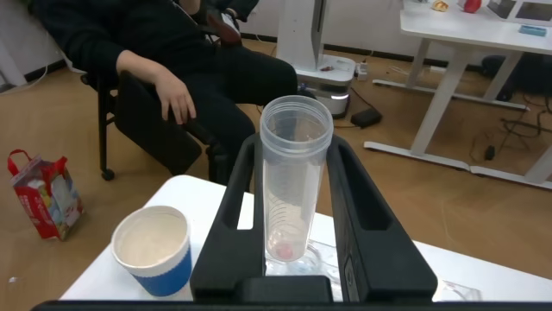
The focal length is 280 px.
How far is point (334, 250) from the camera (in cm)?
37.1
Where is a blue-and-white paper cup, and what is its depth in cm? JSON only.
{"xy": [153, 250], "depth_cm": 28.8}
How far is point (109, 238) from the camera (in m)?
1.189
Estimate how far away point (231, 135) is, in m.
0.894
